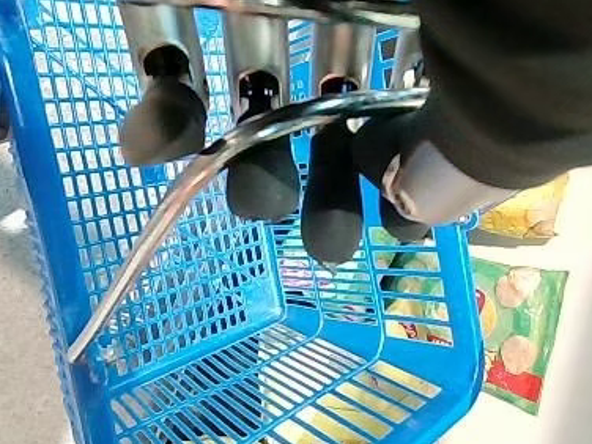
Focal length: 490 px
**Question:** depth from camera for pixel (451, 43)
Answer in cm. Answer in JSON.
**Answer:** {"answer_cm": 6.7}

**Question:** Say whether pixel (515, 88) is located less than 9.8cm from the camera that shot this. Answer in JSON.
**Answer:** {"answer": true}

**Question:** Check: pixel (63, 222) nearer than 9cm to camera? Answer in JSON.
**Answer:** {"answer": false}

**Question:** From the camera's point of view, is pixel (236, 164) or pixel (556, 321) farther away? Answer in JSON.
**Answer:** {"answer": "pixel (556, 321)"}

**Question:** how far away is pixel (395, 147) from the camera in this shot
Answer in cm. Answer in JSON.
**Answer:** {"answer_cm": 10.5}

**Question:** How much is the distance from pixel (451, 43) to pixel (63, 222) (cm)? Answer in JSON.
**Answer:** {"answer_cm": 16.2}

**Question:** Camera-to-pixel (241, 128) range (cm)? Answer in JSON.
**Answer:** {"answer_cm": 10.7}

